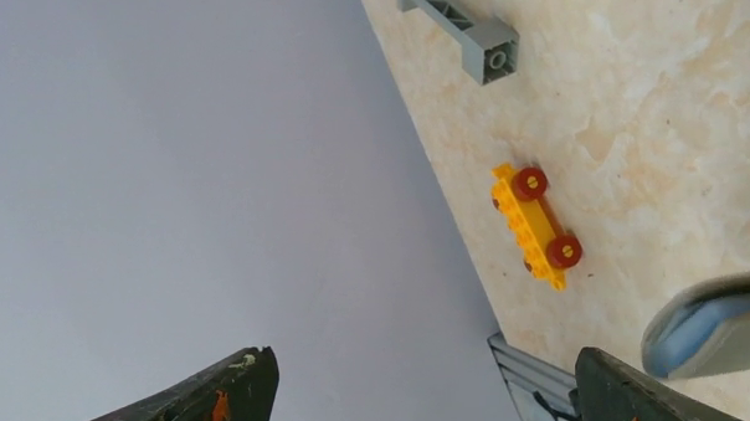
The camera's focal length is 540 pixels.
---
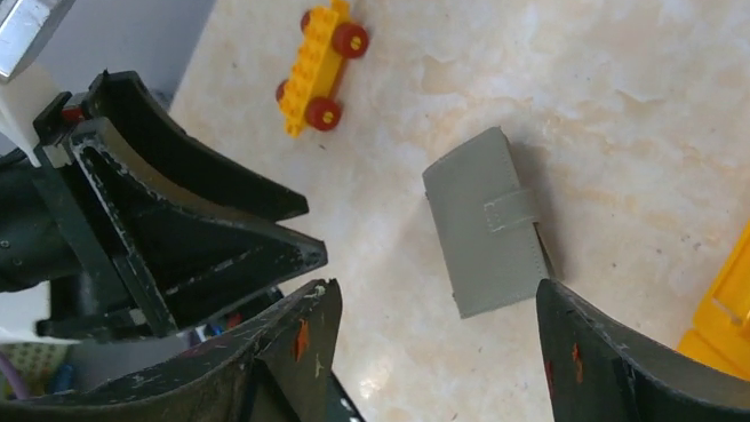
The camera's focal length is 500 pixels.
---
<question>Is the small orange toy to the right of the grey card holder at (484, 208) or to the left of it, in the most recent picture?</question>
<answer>left</answer>
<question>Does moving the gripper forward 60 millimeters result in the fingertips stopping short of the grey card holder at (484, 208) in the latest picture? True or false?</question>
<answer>true</answer>
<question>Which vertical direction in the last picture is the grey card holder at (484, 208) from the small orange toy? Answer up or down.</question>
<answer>down</answer>
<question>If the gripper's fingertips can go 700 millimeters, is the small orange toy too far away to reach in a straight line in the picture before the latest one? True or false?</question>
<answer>false</answer>
